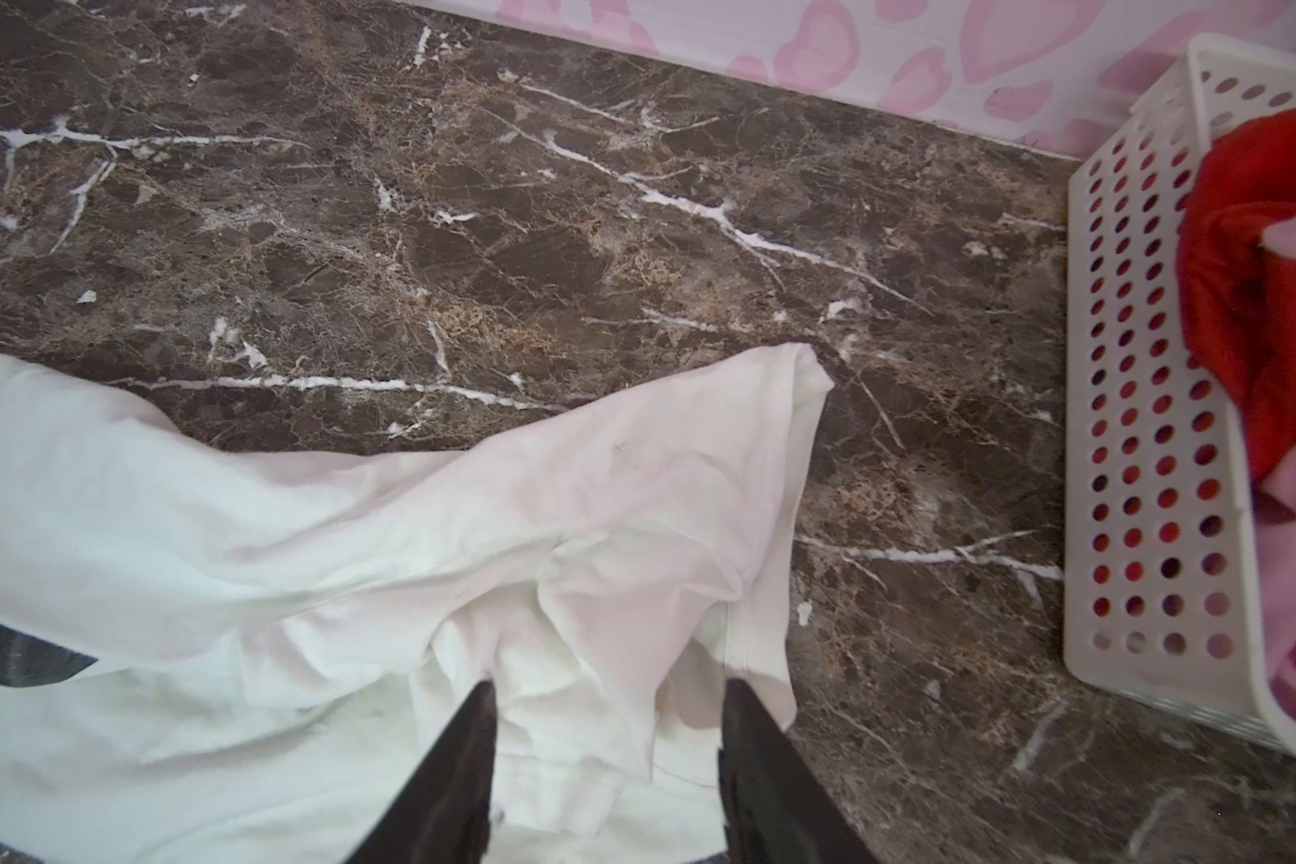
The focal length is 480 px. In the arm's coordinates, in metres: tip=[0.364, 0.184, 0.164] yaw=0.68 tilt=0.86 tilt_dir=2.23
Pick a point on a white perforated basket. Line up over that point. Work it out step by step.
White perforated basket: pixel (1162, 592)
Where the gripper would land: (603, 682)
Error right in the picture ≈ 0.235 m
Error up in the picture ≈ 0.033 m
Picture right, in the arm's axes = (cos(yaw), sin(yaw)) = (cos(0.68), sin(0.68)) = (0.778, 0.629)
Picture up, in the arm's axes = (-sin(yaw), cos(yaw)) = (-0.629, 0.778)
Move = error right × picture right + error up × picture up = 0.235 × (0.778, 0.629) + 0.033 × (-0.629, 0.778) = (0.162, 0.173) m
New position = tip + move = (0.364, 0.184) + (0.162, 0.173) = (0.526, 0.357) m
Distance to move = √(0.162² + 0.173²) = 0.237 m
Lined up to begin with (within 0.02 m)? 0.237 ≥ 0.02, so no
